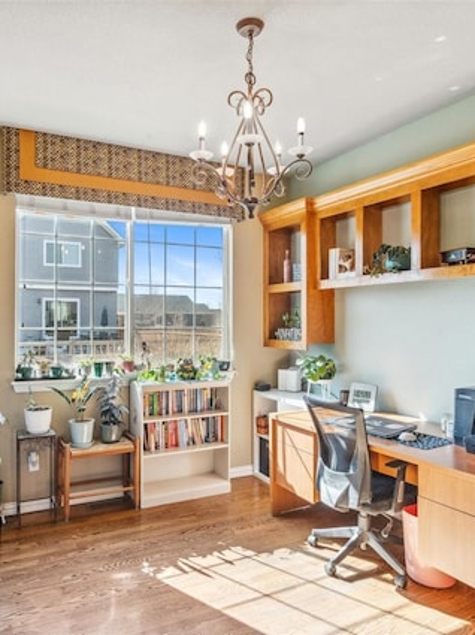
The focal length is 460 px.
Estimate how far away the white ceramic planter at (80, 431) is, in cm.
340.6
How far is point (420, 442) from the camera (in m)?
2.633
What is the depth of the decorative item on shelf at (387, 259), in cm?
314.8
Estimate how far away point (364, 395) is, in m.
3.537
